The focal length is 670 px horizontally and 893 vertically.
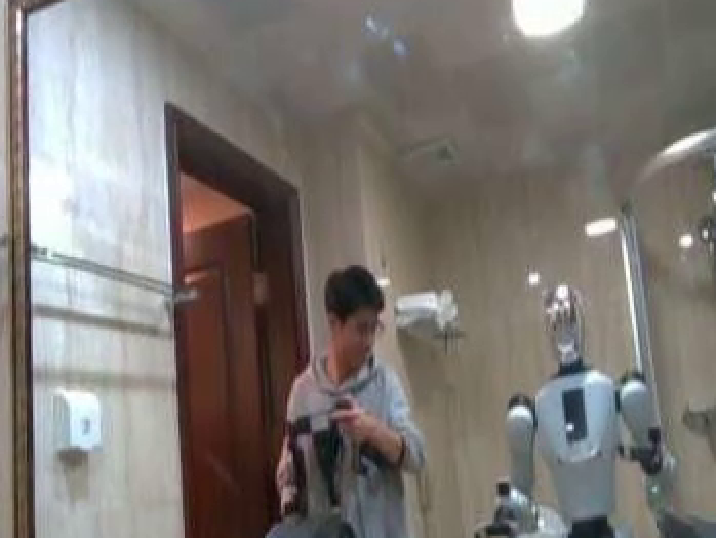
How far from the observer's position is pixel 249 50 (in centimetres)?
241.2

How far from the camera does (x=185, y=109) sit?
7.760ft

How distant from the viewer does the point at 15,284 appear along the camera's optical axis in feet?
5.11

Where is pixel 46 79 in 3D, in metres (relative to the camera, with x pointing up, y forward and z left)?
(0.363, 1.874, 0.786)

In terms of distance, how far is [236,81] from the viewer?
2.49 metres

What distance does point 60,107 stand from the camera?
1.91 metres

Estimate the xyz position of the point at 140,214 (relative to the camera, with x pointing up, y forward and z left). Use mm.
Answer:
(118, 2109, 631)

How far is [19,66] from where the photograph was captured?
1.63 metres

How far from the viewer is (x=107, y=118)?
205.4 centimetres

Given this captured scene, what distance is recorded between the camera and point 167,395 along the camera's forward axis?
6.813ft

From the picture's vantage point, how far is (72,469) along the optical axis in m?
1.76

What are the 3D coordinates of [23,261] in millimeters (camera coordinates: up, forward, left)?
(8, 1561, 706)
